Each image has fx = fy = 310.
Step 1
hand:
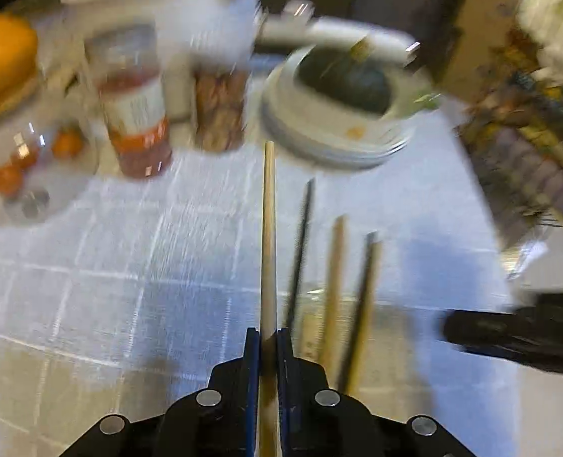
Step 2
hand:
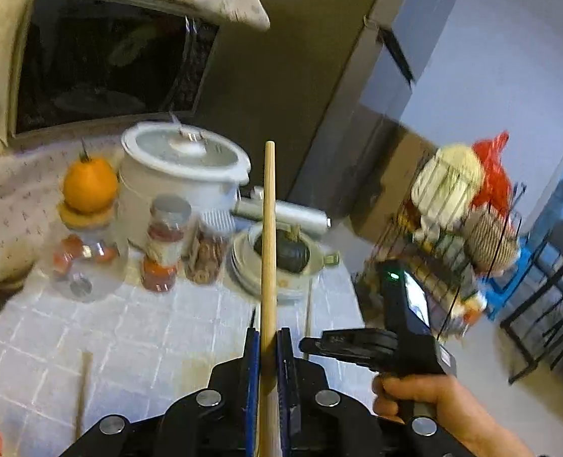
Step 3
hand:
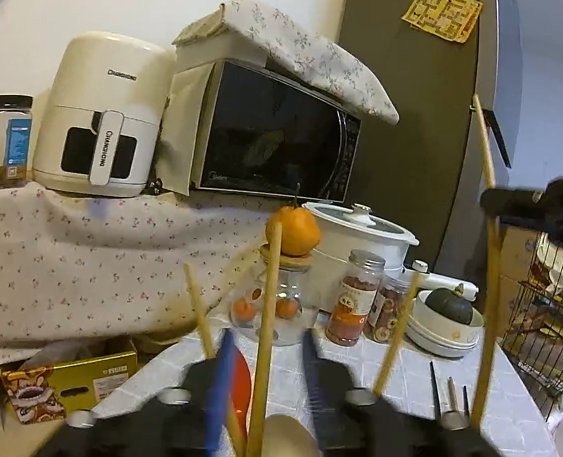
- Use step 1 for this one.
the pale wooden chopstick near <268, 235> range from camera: 0.149 m
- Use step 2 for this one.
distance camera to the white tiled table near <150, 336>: 0.386 m
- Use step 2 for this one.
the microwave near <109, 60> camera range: 0.431 m
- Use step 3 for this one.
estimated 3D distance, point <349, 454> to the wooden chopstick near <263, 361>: 0.072 m
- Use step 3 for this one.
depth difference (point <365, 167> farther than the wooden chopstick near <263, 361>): 0.876 m
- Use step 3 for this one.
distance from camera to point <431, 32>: 0.774 m
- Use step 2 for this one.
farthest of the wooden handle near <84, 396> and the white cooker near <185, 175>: The white cooker
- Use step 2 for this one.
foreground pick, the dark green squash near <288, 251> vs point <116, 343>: Point <116, 343>
